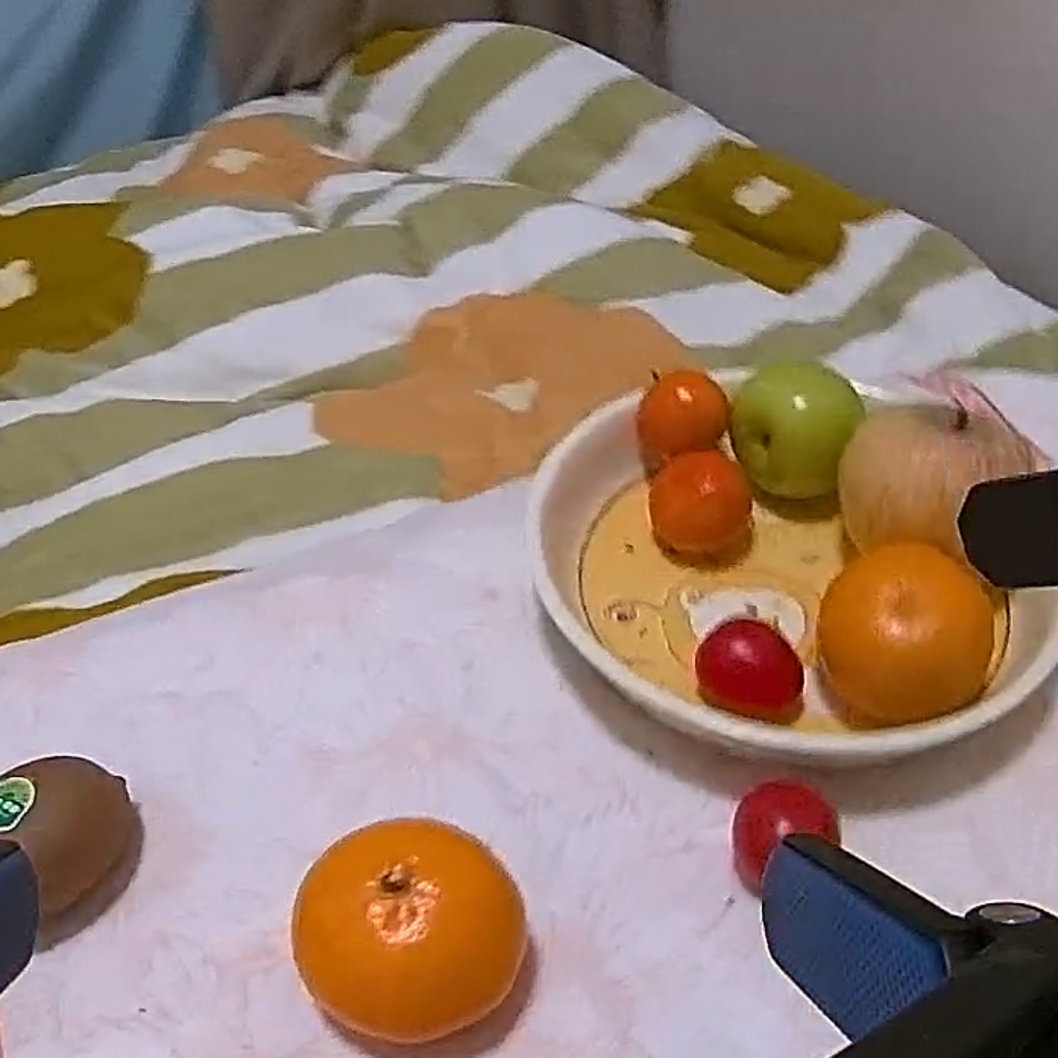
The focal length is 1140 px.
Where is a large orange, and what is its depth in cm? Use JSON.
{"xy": [406, 917], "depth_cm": 27.0}
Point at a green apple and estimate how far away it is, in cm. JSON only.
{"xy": [794, 418], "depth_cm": 39.9}
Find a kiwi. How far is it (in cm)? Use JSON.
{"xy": [69, 814], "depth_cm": 32.1}
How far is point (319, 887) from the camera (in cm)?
28.3
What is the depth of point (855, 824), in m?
0.323
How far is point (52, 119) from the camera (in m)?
1.385
